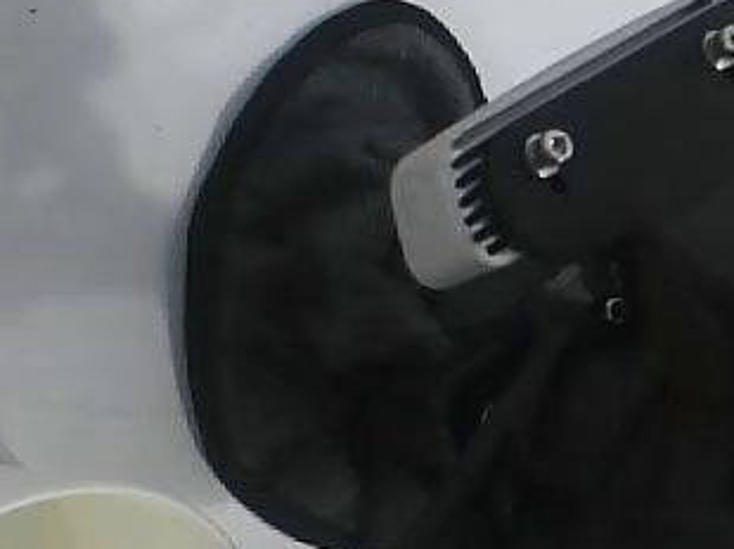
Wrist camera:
What's the camera's distance to the spot at pixel (169, 422)?
a) 912 mm
b) 289 mm
c) 513 mm
Answer:
b
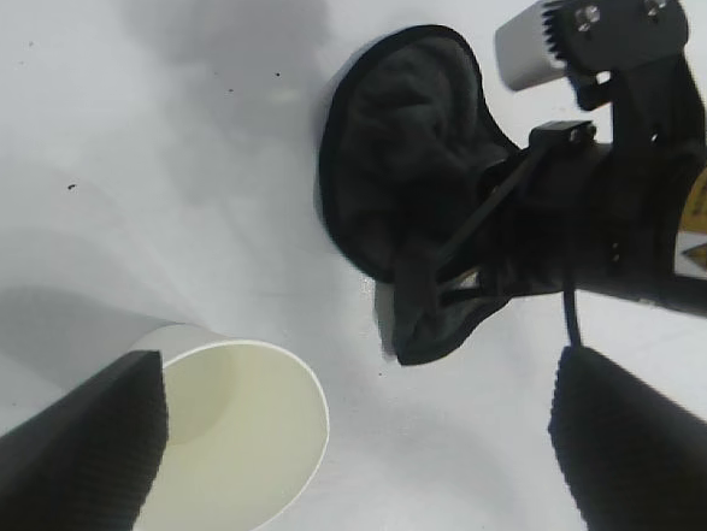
What's the camera's distance to the spot at pixel (286, 440)?
a) 112 mm
b) 238 mm
Answer:
b
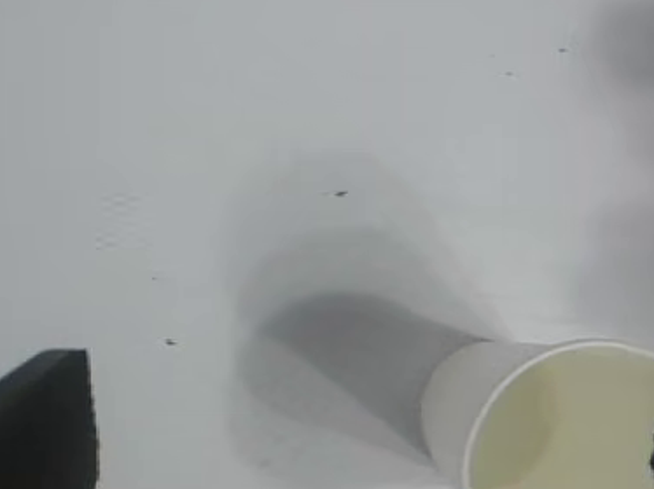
What's the camera's distance to the spot at pixel (607, 168)?
a) 330 mm
b) 722 mm
Answer:
a
